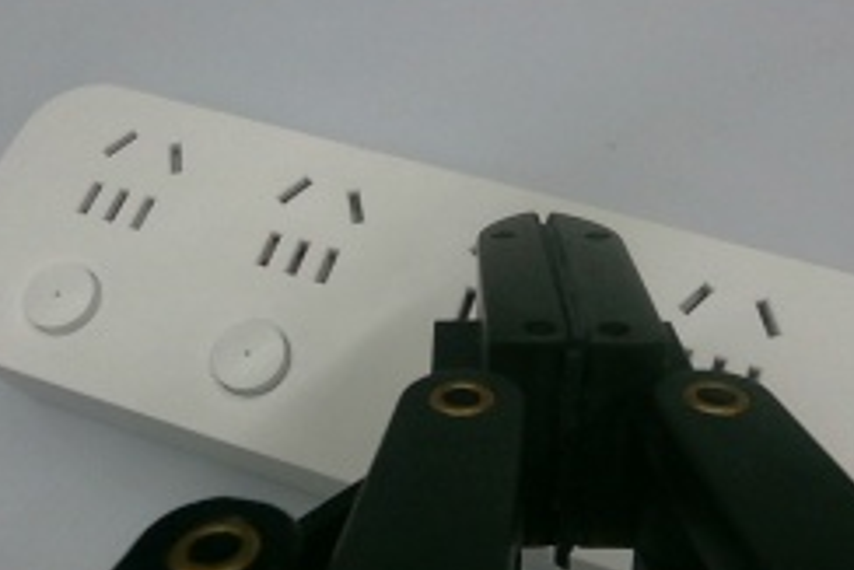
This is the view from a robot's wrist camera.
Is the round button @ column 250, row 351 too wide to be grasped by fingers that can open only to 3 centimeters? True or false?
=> false
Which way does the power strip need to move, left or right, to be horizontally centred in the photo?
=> right
